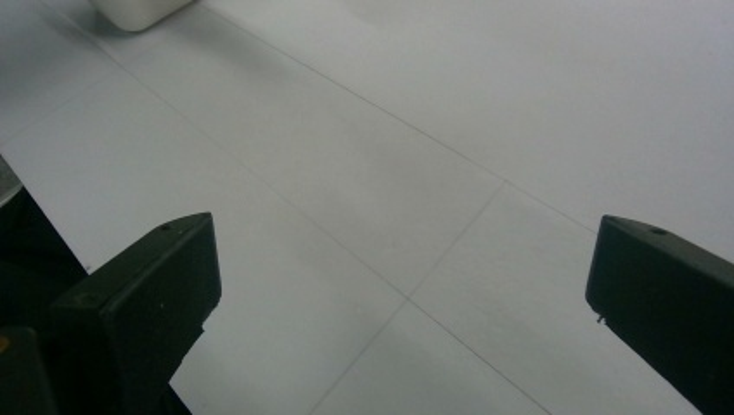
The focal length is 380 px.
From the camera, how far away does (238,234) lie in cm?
22.4

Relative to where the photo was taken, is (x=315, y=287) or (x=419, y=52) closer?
(x=315, y=287)

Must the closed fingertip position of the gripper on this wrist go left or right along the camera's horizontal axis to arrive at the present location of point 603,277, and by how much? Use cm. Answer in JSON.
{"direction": "right", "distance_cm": 4.7}

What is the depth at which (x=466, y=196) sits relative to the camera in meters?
0.221

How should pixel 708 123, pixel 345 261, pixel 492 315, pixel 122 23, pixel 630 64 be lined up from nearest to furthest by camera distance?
pixel 492 315
pixel 345 261
pixel 708 123
pixel 630 64
pixel 122 23

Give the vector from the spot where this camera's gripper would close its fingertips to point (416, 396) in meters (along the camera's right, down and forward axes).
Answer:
(0.014, 0.081, 0.061)

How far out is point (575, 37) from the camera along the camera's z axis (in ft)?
0.915

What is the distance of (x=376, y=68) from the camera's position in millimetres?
282

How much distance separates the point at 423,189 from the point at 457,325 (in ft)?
0.266

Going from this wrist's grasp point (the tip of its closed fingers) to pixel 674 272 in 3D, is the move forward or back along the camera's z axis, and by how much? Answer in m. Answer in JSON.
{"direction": "back", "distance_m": 0.041}

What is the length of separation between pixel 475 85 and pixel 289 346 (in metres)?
0.208

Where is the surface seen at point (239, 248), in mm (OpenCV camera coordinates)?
(-74, 24, 220)

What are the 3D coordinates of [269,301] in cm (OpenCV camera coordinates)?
(-5.2, 5.1, 20.2)

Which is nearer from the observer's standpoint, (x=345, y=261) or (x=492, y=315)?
(x=492, y=315)

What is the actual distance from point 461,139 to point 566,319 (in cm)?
12.1

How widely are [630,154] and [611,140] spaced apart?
13 mm

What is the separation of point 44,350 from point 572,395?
0.621 feet

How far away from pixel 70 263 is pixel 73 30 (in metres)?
0.231

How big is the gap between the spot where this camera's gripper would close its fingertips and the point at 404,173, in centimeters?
12.5

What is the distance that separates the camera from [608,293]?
87 mm

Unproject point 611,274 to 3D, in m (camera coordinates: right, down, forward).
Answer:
(0.056, 0.015, 0.086)

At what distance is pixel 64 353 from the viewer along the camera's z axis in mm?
56

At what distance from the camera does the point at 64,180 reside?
0.847 ft

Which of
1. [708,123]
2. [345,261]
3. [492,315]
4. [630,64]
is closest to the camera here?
[492,315]

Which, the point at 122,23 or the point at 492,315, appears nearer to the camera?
the point at 492,315

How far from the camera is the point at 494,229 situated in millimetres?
209

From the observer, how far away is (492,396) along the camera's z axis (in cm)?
17.0
